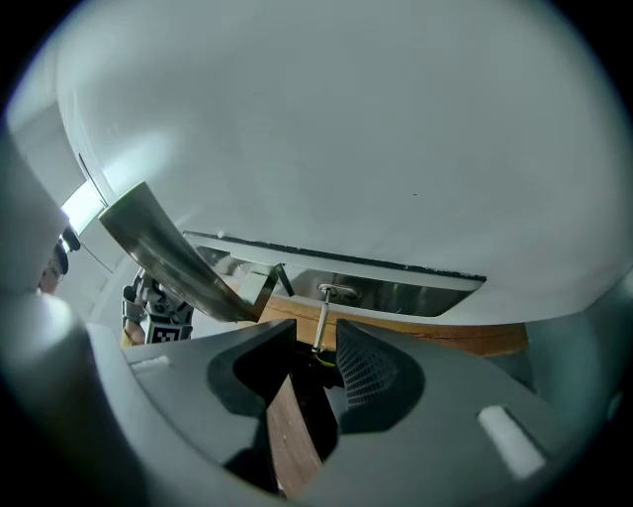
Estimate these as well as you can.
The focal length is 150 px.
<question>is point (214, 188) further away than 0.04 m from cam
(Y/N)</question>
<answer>Y</answer>
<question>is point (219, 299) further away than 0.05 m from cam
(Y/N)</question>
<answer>Y</answer>
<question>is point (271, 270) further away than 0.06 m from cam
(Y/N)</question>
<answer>Y</answer>
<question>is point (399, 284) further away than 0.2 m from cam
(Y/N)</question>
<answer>N</answer>
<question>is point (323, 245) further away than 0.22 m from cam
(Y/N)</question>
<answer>N</answer>
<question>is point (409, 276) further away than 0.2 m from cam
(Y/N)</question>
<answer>N</answer>
